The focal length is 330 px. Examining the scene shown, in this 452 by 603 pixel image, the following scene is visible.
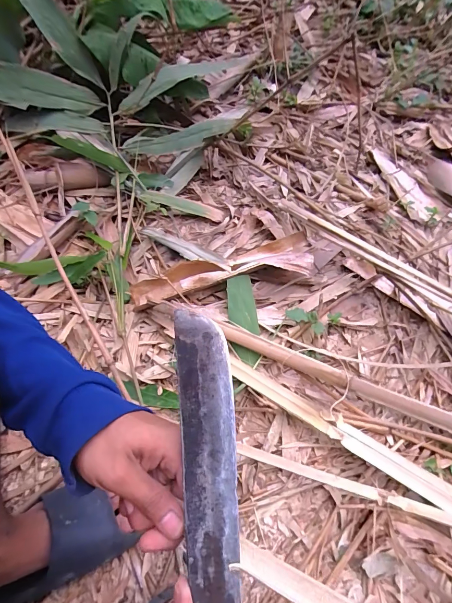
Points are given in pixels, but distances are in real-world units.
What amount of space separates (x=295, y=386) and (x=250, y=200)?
1.541 feet

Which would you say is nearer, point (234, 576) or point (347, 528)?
point (234, 576)

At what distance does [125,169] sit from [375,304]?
0.675 m

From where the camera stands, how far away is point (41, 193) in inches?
35.86

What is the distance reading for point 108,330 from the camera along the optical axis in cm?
70.3

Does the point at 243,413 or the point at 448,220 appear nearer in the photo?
the point at 243,413

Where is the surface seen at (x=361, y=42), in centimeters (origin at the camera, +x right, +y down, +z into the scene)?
(48.3, -92.0, 117.9)

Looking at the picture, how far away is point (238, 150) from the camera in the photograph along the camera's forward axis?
2.892 ft

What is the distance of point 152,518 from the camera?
0.777ft

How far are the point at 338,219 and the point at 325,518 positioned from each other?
1.959 ft

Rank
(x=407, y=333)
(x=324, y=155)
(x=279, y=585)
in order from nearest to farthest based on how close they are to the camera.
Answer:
(x=279, y=585) < (x=407, y=333) < (x=324, y=155)

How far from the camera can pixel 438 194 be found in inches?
33.39

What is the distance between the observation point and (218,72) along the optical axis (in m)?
0.980

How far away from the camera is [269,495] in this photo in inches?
19.34

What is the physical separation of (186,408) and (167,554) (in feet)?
1.150

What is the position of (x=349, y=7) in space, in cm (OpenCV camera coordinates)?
(45.3, -108.0, 122.2)

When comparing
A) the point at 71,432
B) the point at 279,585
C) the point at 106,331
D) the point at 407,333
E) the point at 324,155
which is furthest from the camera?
the point at 324,155

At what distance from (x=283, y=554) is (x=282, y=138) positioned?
1.005m

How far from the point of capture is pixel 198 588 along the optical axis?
218 millimetres

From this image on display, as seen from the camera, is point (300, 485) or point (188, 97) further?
point (188, 97)

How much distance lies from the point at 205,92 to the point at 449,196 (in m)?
0.709

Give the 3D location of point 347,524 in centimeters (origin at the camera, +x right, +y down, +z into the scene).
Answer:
(17.3, 31.7, 47.0)

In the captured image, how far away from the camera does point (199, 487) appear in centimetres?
22.6
